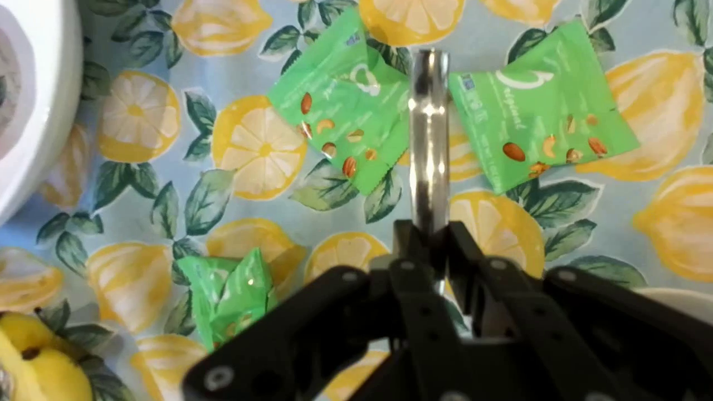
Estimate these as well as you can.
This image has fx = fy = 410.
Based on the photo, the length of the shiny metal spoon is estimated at 7 cm.
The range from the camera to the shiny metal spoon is 16 cm.
